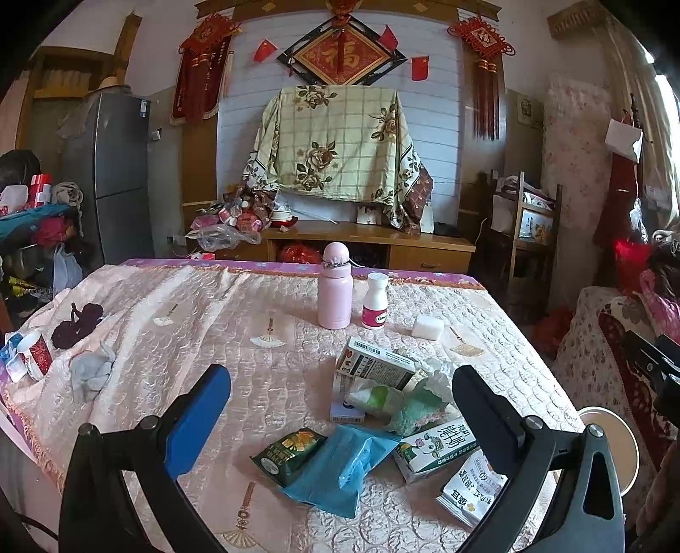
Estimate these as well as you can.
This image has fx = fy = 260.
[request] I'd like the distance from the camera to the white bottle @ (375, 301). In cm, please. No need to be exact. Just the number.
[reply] 50
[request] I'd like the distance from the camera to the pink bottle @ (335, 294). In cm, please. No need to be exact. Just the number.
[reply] 48
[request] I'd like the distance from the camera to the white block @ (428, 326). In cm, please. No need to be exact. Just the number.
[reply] 48
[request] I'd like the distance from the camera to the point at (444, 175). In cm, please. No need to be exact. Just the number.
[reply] 158
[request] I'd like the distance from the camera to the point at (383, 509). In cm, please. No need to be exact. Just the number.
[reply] 20
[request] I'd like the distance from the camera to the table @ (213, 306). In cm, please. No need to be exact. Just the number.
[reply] 57
